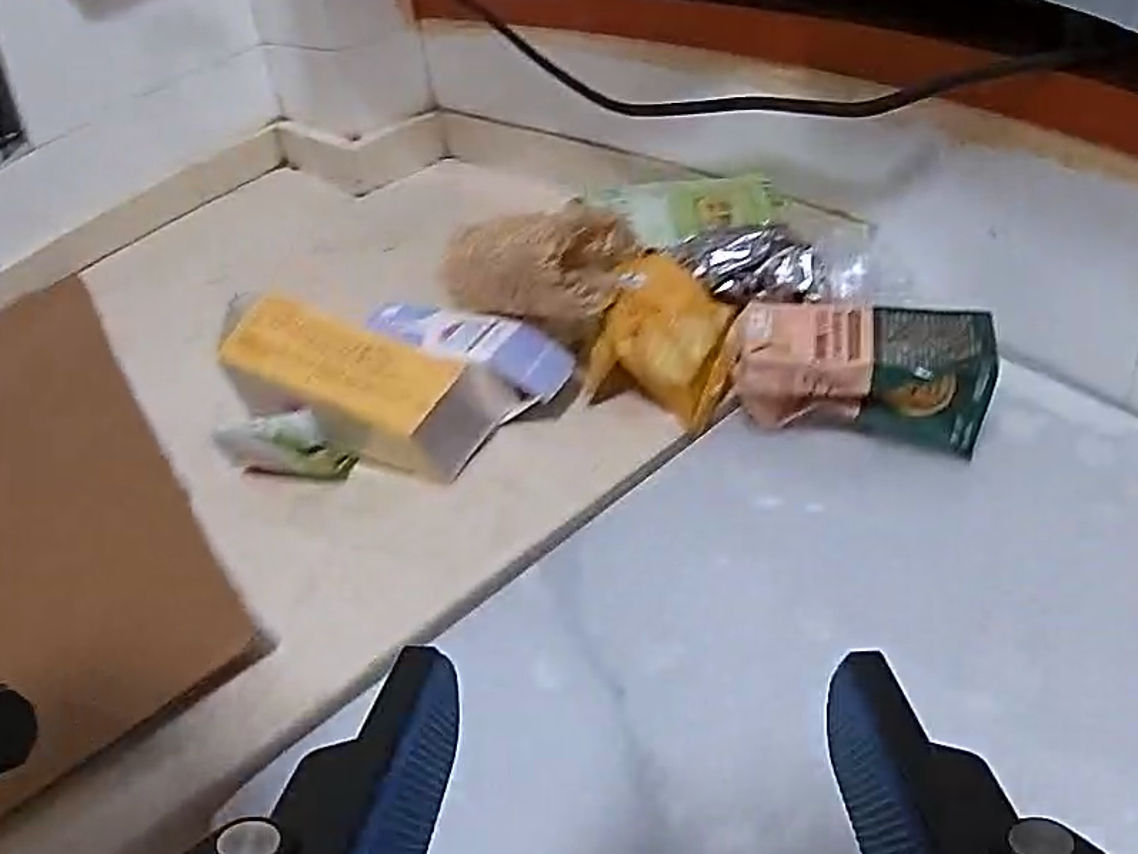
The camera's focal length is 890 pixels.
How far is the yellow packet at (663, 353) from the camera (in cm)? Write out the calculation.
Real size: about 5.4 cm
Edges: (648, 395), (693, 278)
Size in pixels = sqrt((693 - 648)^2 + (395 - 278)^2) = 125 px
Depth = focal length * real size / size in pixels = 890 * 5.4 / 125 = 38.4 cm
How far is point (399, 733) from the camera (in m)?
0.098
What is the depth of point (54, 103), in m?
0.557
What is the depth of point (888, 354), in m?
0.336
